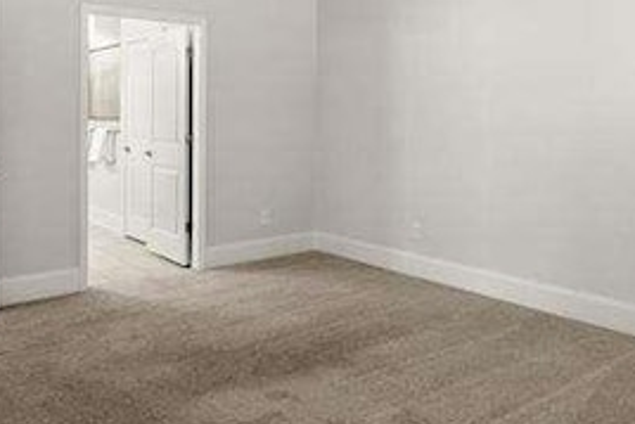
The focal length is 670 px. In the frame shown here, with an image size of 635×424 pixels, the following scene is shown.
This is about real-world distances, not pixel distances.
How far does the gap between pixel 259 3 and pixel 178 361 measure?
333cm

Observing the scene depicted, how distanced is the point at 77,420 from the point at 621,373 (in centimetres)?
258

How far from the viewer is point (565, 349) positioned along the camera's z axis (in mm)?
3769

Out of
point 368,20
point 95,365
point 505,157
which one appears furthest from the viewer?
point 368,20

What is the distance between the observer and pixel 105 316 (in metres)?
4.59

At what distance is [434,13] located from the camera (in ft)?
16.5

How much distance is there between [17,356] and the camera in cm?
389

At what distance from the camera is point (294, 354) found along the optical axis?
3836 millimetres

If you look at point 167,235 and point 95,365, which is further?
point 167,235

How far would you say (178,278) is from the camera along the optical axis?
553 cm

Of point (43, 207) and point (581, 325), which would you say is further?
point (43, 207)

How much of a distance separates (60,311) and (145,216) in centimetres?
203

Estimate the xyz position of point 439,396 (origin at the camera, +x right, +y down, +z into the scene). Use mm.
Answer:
(584, 842, 3222)

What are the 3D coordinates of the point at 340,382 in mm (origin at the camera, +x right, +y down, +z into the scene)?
(129, 812, 3425)

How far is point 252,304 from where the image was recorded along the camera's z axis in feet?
15.7

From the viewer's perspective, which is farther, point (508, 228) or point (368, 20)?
point (368, 20)

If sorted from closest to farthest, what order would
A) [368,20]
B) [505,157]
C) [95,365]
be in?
1. [95,365]
2. [505,157]
3. [368,20]

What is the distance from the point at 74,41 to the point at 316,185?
8.07ft

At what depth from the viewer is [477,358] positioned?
3.68 m

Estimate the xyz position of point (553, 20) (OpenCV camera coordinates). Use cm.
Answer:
(158, -128, 422)

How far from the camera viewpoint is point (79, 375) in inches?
142

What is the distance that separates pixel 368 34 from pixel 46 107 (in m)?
2.58

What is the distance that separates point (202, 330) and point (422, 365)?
4.60 ft
